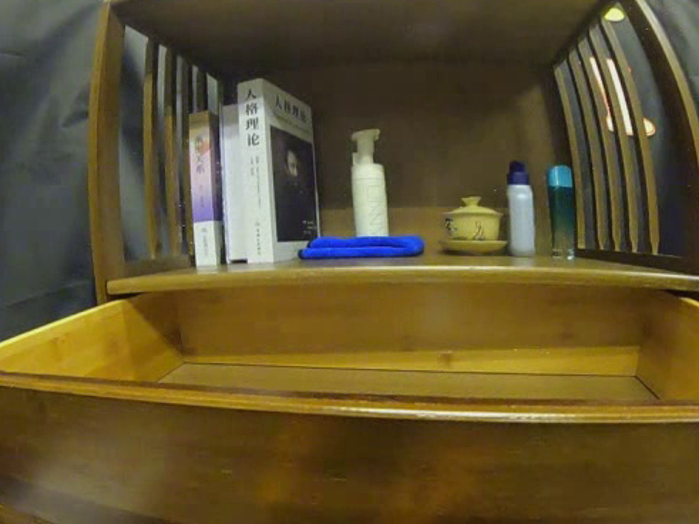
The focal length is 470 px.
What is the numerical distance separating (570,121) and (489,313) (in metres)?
0.439

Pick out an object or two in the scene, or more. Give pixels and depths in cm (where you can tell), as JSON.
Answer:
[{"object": "small lidded cup", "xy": [473, 225], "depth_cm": 56.6}, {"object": "white pump bottle", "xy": [370, 187], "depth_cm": 60.8}, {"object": "blue cloth", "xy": [360, 247], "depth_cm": 55.6}, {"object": "wooden drawer", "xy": [406, 484], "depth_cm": 11.8}, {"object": "countertop shelf", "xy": [363, 2]}]

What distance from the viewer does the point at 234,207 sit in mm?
566

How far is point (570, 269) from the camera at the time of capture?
33.2cm

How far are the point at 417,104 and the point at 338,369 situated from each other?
0.498 metres

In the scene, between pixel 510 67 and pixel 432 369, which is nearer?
pixel 432 369

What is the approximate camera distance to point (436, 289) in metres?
0.427

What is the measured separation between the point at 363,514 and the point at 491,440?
0.047m

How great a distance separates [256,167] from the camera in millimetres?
541

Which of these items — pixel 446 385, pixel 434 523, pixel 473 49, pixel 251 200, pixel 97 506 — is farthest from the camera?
pixel 473 49

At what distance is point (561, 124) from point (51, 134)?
1063mm

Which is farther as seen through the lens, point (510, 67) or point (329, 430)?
point (510, 67)

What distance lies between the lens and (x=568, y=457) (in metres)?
0.111

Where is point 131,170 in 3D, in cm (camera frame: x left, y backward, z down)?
(46.4, -94.6, -25.8)

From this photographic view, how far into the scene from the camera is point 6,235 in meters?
0.794

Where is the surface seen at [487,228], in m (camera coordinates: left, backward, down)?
(-0.170, -0.564, -0.054)

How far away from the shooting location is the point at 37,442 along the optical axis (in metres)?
0.139

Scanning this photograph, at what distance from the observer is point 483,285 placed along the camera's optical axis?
1.376 feet
